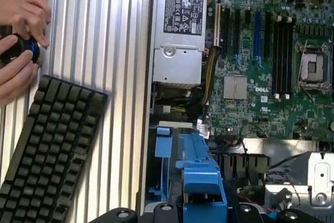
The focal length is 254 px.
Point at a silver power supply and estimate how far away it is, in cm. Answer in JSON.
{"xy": [179, 29], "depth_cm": 33.0}
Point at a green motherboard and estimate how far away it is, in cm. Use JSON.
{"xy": [277, 54], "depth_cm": 49.1}
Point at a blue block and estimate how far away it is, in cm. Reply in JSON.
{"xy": [200, 189], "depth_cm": 11.0}
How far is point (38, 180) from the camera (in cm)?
43.6
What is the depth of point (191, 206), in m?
0.102
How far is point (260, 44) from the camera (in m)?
0.491
